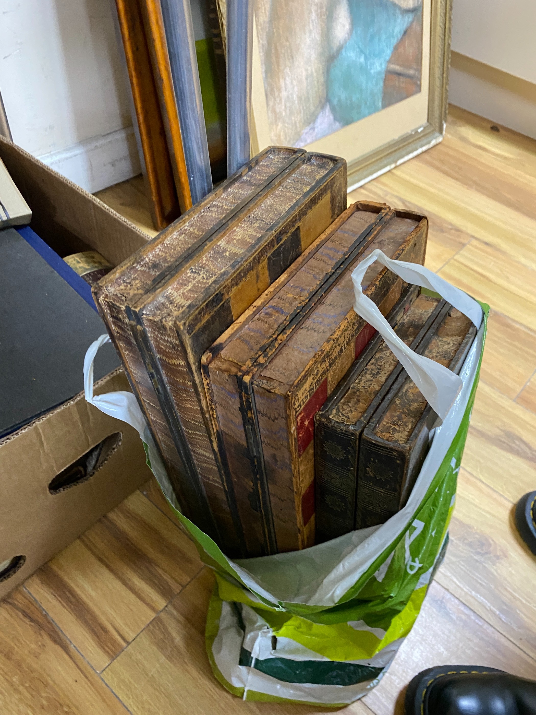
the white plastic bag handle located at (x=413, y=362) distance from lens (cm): 63
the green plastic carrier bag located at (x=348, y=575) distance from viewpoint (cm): 71
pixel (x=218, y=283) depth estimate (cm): 63
